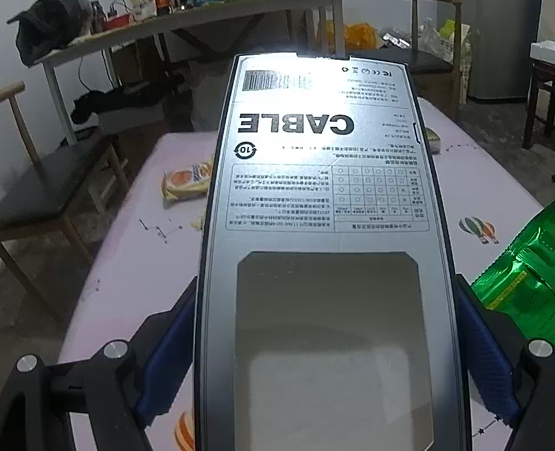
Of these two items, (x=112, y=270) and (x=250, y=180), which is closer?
(x=250, y=180)

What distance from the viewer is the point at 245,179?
109mm

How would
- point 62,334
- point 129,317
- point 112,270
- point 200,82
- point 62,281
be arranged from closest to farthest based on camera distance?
point 129,317 < point 112,270 < point 62,334 < point 62,281 < point 200,82

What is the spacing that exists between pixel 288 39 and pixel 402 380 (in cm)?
197.5

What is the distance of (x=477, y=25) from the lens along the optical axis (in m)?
1.451

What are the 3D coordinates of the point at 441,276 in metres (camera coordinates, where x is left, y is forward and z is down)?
(-0.047, 0.091, 0.016)

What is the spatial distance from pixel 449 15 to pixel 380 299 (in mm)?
2307

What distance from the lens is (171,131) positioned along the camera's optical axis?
4.369 feet

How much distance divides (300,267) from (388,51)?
5.096ft

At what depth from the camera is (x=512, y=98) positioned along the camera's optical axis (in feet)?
5.560

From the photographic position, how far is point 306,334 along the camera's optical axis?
87mm

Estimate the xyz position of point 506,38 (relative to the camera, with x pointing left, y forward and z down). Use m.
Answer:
(-1.316, 1.458, -1.088)

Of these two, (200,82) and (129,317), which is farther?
(200,82)

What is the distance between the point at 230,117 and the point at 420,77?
1.243 metres

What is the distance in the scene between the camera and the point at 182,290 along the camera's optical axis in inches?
13.85

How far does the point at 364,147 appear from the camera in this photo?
113 millimetres

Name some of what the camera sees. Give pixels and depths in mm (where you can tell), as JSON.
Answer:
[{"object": "cable box", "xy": [327, 283]}, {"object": "pink bench", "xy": [148, 227], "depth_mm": 449}]

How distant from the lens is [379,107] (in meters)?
0.121
